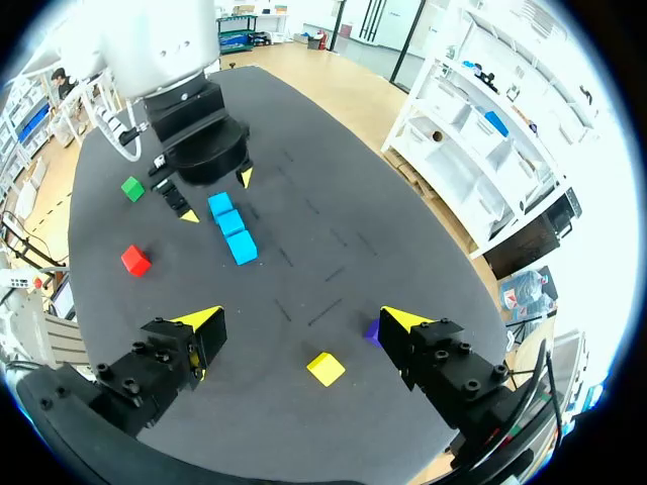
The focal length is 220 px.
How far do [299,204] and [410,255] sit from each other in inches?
7.88

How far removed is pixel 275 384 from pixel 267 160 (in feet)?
1.18

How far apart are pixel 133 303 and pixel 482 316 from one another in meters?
0.60

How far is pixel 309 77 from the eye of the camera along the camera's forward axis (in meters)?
2.11

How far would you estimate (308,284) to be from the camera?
0.917 feet

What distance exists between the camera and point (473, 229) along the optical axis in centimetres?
118.0

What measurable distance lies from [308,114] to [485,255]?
166.1cm

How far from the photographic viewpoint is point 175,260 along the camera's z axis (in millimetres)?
260

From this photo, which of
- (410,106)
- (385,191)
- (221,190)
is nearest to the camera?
(221,190)

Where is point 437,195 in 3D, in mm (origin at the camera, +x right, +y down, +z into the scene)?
(971, -309, 1412)

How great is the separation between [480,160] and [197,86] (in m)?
1.41

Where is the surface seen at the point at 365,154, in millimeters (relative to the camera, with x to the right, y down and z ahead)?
(117, -173, 420)

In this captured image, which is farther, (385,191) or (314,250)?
(385,191)

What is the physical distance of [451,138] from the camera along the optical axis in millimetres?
1364

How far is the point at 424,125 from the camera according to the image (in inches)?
48.14

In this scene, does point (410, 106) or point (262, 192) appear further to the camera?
point (410, 106)

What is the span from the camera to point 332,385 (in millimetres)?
221

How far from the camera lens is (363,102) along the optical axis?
1.96 m

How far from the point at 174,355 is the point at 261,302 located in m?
0.21

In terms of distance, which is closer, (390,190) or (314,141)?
(390,190)

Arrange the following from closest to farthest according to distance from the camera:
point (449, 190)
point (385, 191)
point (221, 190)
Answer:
point (221, 190)
point (385, 191)
point (449, 190)

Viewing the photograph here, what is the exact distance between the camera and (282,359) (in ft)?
0.75

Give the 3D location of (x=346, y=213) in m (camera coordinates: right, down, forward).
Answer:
(0.058, -0.036, 0.341)
